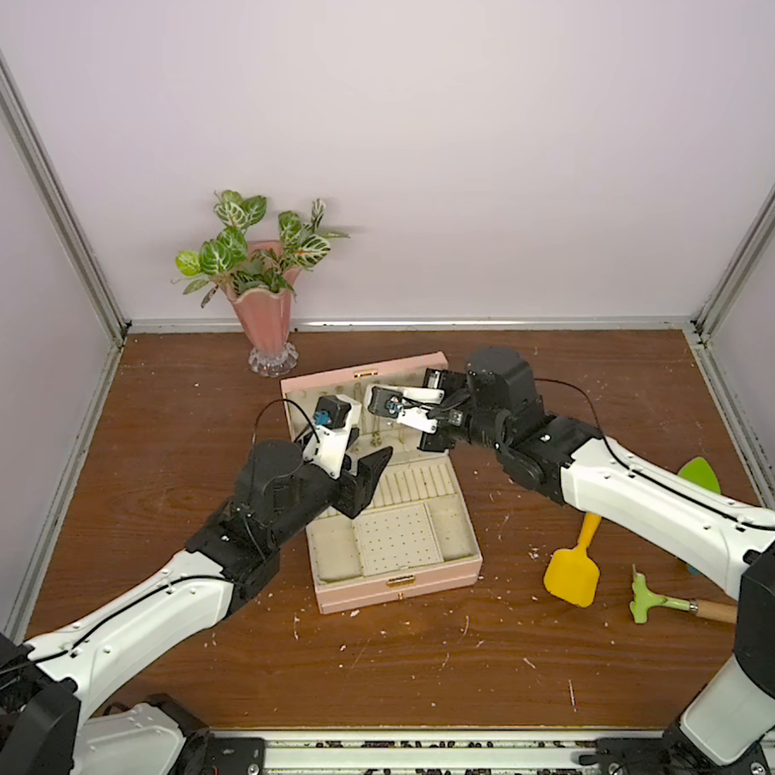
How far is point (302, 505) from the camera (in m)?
0.685
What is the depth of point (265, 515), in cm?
62.9
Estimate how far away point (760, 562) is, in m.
0.454
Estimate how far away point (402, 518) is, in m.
0.889
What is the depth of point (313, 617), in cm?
87.1
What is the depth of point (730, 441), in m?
1.069
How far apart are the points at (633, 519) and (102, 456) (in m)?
0.864
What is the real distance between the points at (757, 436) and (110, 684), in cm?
111.2
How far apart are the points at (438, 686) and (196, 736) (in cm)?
31.3
